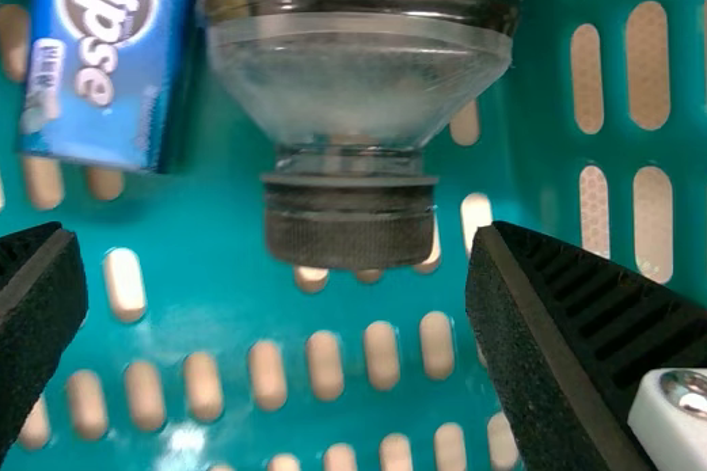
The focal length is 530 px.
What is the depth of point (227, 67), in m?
0.104
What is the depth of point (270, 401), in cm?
16.4
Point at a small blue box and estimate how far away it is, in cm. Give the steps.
Pixel: (103, 8)
Edges: (31, 11), (195, 25)
Apparent size = √((195 - 31)² + (25 - 11)²) = 165 px
True size ≈ 3.9 cm
Distance from the camera = focal length · true size / apparent size = 530 · 3.9 / 165 = 12.5 cm
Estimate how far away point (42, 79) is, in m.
0.129
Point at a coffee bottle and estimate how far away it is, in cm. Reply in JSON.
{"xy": [362, 78], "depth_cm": 9.6}
